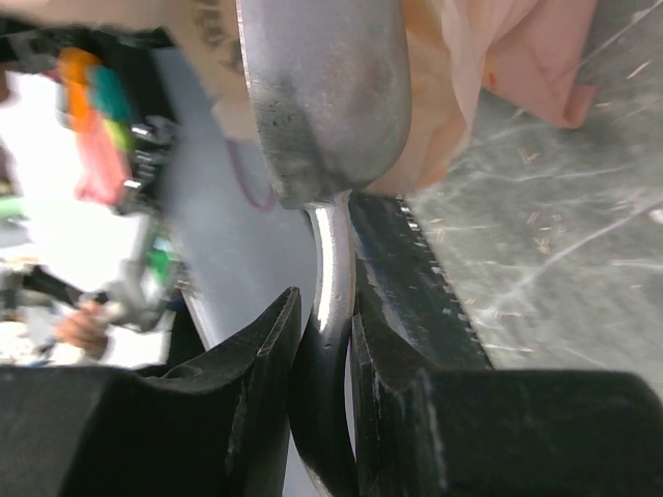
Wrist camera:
the spot at pixel <107, 433> camera depth: 0.036 metres.
the spot at pixel <451, 254> range from camera: 0.292 metres.
distance the spot at pixel <345, 90> to the spot at pixel <107, 433>: 0.087 metres.
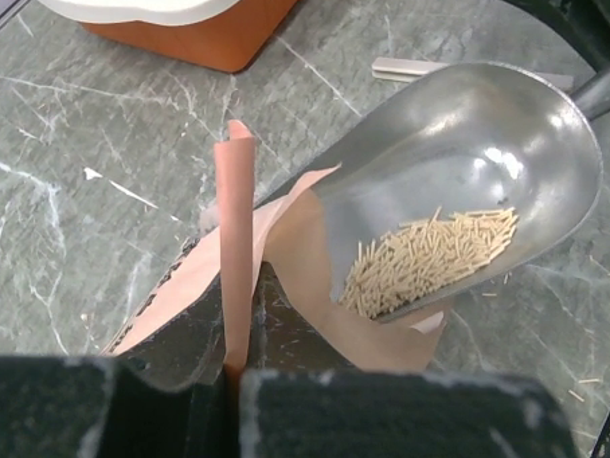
the spot at pixel <132, 163> camera depth: 0.454 metres.
the spot at pixel <265, 114> range from camera: 0.445 metres.
distance the spot at pixel <132, 163> to the spot at pixel <57, 181>: 0.076 metres.
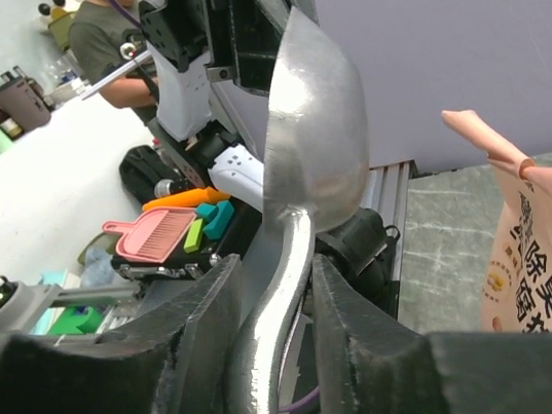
the spot at pixel <254, 117> camera depth: 0.790 metres.
the spot at pixel <166, 361> range from camera: 0.063 metres.
distance the spot at pixel <326, 38> to the spot at pixel <166, 361>: 0.156 metres.
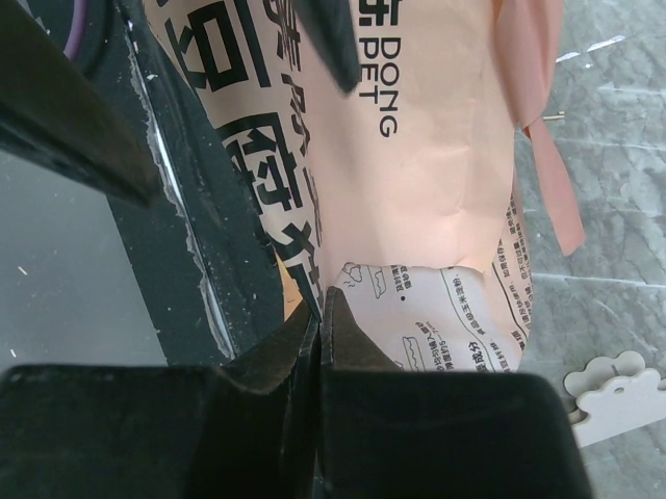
the spot at pixel <220, 379> camera depth: 0.035 metres.
the spot at pixel <220, 297> range from camera: 0.282 metres.
distance the spot at pixel <220, 297> to the spot at pixel <622, 124>: 0.266 metres.
